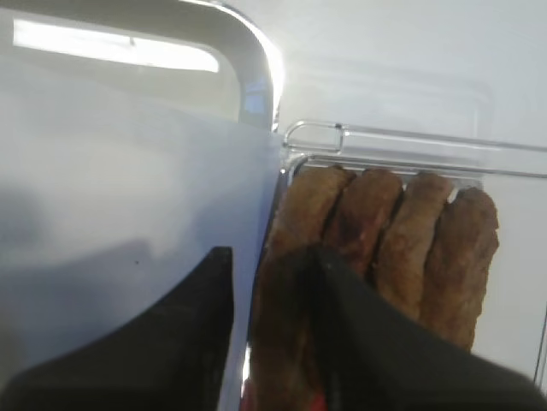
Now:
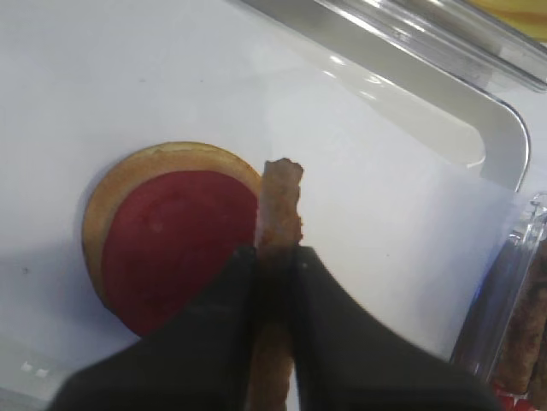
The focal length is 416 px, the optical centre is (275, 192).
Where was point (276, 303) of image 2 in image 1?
moved
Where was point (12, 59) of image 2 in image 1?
out of view
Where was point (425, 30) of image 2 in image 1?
out of view
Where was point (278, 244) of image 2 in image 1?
moved
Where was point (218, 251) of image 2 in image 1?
out of view
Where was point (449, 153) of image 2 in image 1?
[180, 95]
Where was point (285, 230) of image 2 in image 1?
moved
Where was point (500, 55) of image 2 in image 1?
out of view
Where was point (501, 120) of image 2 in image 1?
[227, 26]
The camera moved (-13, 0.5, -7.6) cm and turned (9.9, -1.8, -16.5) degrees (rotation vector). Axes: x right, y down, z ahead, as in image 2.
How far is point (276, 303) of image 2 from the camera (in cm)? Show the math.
Match in image 1: it moved, so can't triangulate
Estimated depth ≈ 11.2 cm
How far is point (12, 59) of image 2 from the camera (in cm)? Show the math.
Match in image 1: out of view, so can't triangulate
Estimated depth ≈ 19.8 cm
